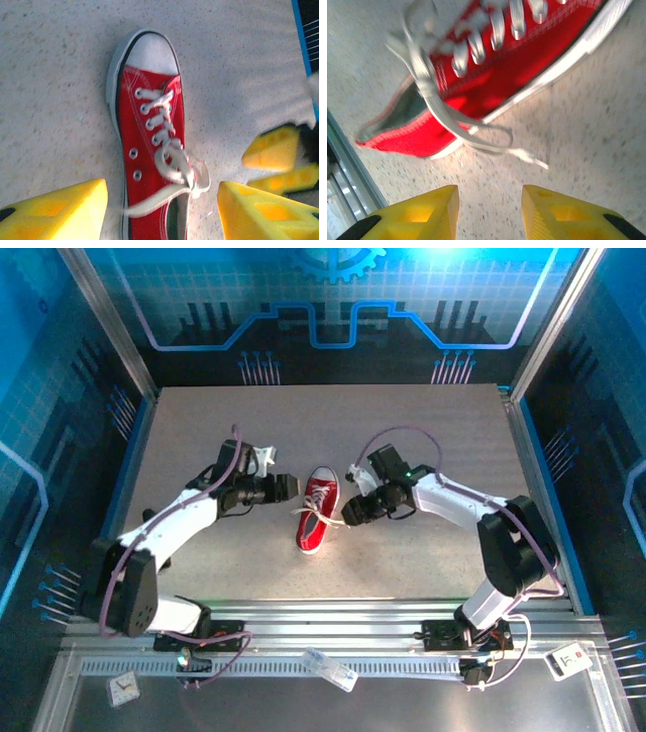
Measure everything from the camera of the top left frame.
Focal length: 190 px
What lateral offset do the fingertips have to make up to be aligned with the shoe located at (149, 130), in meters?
0.012m to the left
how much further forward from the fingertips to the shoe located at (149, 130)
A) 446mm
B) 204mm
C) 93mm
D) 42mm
C
